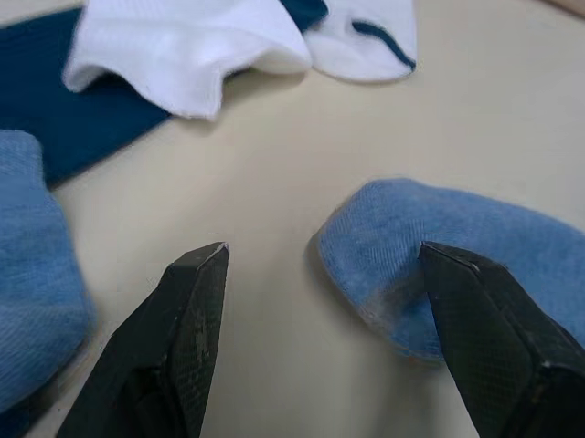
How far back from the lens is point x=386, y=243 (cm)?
10.0 centimetres.
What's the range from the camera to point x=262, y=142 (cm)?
I'd say 14.1 centimetres.
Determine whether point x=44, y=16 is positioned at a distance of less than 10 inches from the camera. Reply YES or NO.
YES
